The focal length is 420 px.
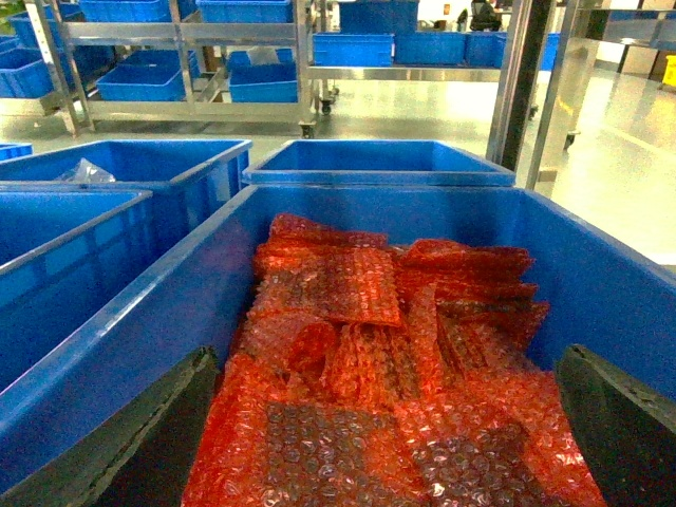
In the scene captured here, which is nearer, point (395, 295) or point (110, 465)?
point (110, 465)

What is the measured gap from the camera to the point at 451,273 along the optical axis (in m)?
0.447

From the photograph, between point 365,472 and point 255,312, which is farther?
point 255,312

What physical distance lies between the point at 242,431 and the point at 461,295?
0.885 feet

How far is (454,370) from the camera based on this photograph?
1.072ft

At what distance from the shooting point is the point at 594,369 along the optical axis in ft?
0.293

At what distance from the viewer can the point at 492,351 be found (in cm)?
37.0

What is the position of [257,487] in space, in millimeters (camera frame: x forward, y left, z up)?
(196, 41, -105)

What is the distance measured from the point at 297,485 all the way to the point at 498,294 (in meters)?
0.295

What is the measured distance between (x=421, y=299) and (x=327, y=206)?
0.194 m

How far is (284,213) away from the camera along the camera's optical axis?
499 mm

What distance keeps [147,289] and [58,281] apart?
159mm

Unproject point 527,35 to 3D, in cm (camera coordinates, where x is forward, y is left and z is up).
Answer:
(68.7, -29.6, 37.0)

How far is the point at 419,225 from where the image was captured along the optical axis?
0.542 meters

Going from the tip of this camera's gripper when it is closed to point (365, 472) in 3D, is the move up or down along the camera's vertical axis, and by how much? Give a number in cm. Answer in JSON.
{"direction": "down", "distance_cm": 8.9}

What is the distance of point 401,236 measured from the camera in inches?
21.45

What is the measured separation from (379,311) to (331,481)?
18.1 centimetres

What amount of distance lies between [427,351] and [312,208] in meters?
0.266

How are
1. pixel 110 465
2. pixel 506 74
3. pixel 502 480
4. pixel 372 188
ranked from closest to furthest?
pixel 110 465 < pixel 502 480 < pixel 372 188 < pixel 506 74

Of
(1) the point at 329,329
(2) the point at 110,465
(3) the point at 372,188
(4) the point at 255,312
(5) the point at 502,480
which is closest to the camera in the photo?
(2) the point at 110,465

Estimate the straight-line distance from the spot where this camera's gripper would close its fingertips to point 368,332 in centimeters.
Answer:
26.7

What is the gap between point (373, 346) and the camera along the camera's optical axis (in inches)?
13.67

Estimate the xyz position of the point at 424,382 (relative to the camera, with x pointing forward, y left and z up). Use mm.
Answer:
(299, -55, -86)

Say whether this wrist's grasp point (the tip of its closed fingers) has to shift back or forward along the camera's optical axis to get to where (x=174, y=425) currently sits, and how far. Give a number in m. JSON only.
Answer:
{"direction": "back", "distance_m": 0.022}

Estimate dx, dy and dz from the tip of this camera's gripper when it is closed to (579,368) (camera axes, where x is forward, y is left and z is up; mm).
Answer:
(-8, -42, -1)

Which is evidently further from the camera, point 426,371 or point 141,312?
point 426,371

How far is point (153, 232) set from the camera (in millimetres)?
517
